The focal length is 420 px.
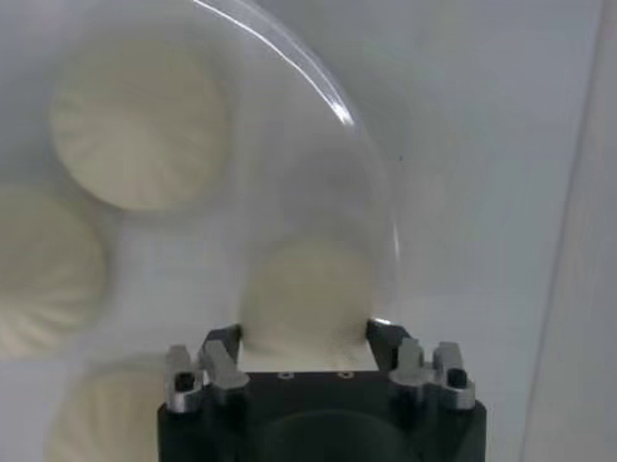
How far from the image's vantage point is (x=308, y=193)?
26.2 cm

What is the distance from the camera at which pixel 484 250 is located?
29.6 centimetres

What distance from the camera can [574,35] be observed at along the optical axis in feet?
0.977

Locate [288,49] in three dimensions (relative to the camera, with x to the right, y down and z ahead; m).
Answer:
(-0.012, -0.108, 0.247)

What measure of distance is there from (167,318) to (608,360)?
12.65 inches

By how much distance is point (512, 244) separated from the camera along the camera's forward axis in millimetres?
303

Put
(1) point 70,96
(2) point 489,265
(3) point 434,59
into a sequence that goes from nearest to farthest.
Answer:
(1) point 70,96 < (3) point 434,59 < (2) point 489,265

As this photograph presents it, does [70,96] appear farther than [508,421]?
No

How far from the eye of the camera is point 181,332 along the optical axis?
25.3 centimetres

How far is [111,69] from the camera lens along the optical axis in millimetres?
219

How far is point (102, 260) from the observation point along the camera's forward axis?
9.21 inches

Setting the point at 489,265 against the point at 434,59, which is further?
the point at 489,265

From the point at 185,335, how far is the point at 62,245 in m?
0.089

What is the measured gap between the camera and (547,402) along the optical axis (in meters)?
0.324

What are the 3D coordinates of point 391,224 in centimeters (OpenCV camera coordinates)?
(5.3, -0.4, 26.9)

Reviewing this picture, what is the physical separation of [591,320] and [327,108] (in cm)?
24.5

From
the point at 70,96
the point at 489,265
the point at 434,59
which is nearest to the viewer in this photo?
the point at 70,96

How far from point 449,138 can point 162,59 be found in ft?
0.594

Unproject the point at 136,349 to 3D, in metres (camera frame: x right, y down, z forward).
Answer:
(-0.106, 0.073, 0.248)

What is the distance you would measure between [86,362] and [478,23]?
0.323 metres

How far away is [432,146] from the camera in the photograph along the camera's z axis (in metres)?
0.269

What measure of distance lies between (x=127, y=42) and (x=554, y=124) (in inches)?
11.27

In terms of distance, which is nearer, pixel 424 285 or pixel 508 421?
pixel 424 285
